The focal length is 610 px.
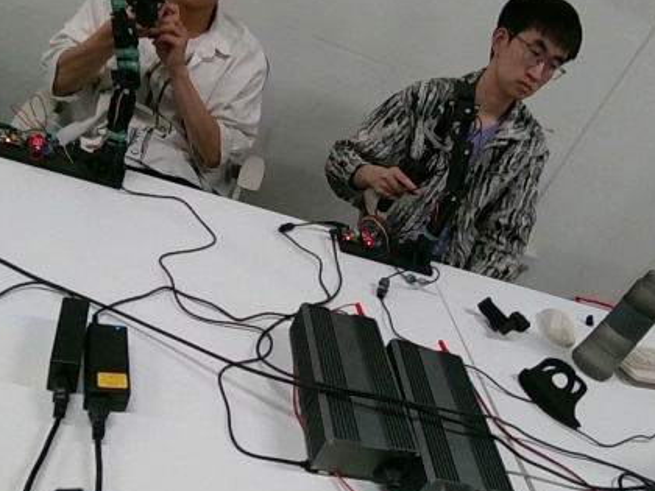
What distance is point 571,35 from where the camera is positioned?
4.912ft

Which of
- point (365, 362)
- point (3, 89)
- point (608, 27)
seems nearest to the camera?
point (365, 362)

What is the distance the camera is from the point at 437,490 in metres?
0.66

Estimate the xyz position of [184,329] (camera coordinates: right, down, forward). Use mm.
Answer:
(-188, 111, 782)

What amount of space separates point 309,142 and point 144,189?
3.844ft

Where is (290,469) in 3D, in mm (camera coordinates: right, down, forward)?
(-41, 253, 660)

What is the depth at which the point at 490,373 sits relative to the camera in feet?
3.24

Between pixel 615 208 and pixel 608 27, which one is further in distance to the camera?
pixel 615 208

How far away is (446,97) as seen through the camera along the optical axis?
163.3 centimetres

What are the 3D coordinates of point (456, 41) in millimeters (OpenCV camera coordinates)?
(417, -662, 2043)

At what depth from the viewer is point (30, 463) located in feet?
1.77

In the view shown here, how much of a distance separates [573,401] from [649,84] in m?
1.68

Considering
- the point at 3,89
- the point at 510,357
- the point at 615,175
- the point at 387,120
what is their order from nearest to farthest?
the point at 510,357, the point at 387,120, the point at 3,89, the point at 615,175

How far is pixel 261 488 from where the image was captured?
2.039 ft

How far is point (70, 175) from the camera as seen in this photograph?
38.77 inches

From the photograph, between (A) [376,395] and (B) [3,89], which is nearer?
(A) [376,395]

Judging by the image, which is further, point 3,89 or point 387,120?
point 3,89

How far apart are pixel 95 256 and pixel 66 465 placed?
0.35 metres

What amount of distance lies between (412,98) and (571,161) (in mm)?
1031

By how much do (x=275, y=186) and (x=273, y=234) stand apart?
1.16m

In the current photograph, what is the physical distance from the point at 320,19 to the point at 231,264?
1.24 metres

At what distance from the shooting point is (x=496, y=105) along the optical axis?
1.65 meters

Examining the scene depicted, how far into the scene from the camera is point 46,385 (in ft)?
2.03
